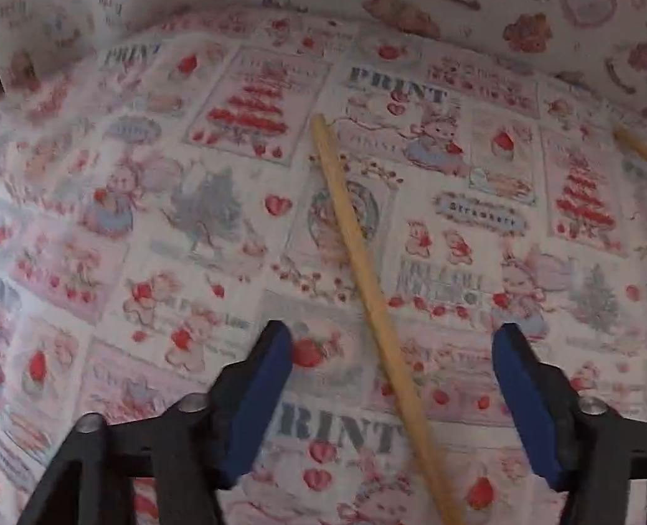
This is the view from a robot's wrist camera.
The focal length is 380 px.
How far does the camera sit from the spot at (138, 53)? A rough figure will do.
~20 cm
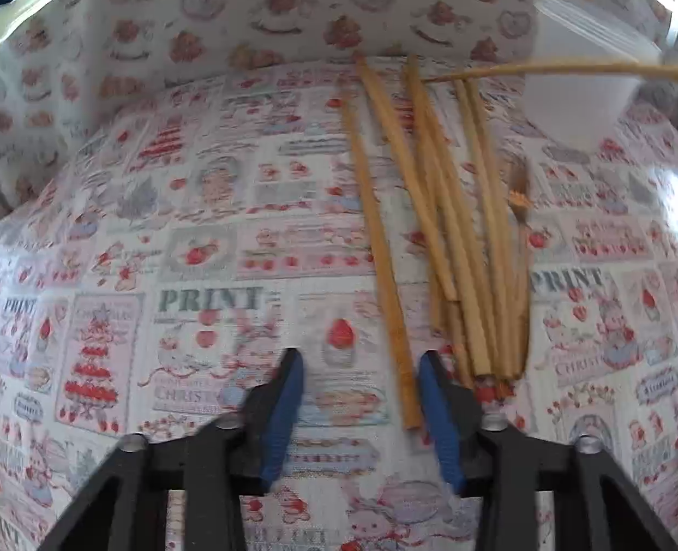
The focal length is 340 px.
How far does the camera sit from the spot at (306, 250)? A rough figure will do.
~16 cm
